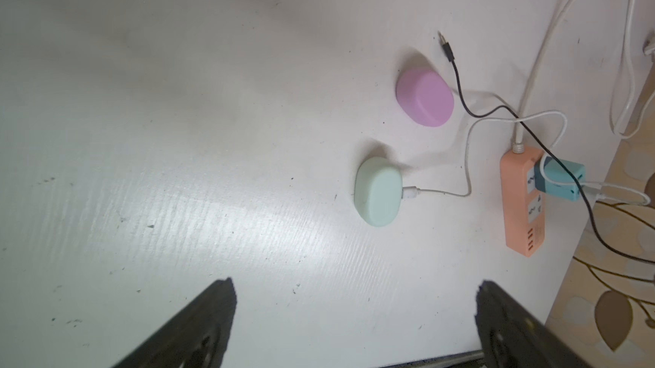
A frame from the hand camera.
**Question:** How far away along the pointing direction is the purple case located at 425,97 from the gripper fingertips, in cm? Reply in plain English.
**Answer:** Around 15.4 centimeters forward.

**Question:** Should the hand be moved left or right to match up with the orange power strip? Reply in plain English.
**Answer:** Right, as far as I can tell.

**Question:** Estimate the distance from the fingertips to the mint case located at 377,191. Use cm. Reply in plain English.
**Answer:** The fingertips are 13.6 centimeters from the mint case located at 377,191.

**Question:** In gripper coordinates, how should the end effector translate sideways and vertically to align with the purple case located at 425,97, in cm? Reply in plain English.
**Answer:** The alignment correction needed for the purple case located at 425,97 in the gripper's own frame is 6.2 centimeters right and 2.7 centimeters up.

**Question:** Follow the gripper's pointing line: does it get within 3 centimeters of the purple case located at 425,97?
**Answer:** nope

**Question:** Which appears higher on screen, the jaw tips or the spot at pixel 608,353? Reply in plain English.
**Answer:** In the image, the jaw tips appear higher than the spot at pixel 608,353.

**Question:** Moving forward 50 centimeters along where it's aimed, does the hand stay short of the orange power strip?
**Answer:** nope

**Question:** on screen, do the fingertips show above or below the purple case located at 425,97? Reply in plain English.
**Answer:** The fingertips appear below the purple case located at 425,97 in the 2D image.

